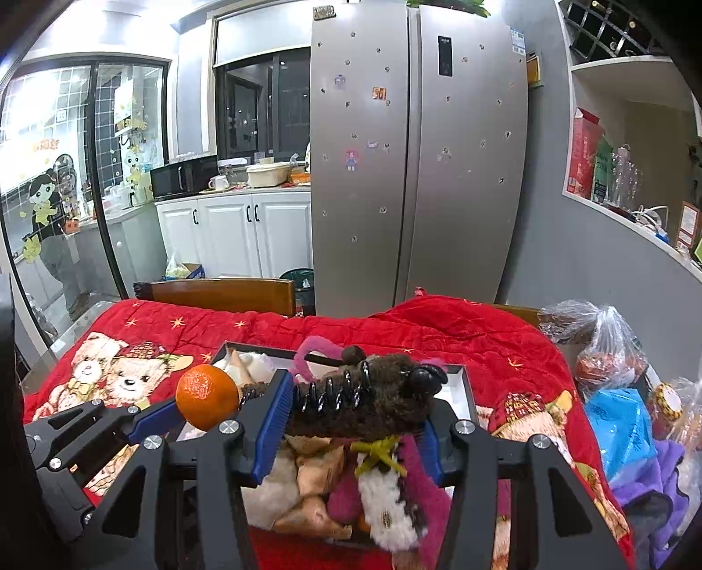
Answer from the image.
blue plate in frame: false
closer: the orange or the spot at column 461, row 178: the orange
